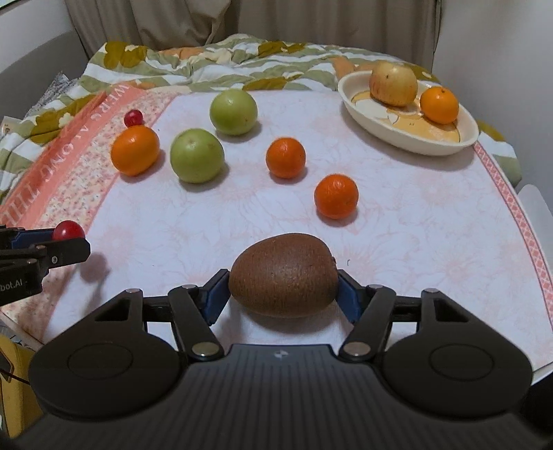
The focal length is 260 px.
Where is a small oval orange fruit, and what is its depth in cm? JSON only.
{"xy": [135, 149], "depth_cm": 23.0}
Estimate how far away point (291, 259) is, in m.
0.123
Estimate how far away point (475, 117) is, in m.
0.794
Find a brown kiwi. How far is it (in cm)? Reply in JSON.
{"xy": [287, 275], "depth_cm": 11.9}
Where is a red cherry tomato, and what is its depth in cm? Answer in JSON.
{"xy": [68, 228], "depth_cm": 14.7}
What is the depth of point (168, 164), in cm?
26.2
